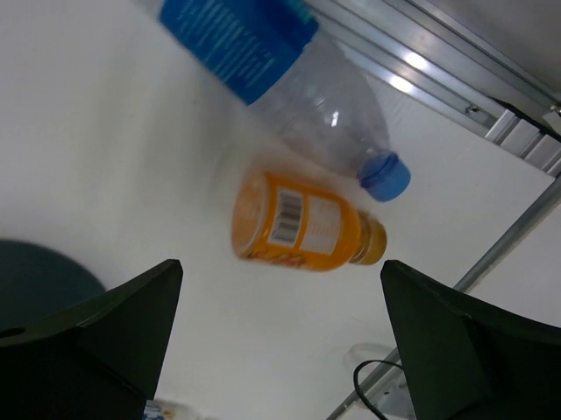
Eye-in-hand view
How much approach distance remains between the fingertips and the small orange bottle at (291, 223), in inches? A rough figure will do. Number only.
2

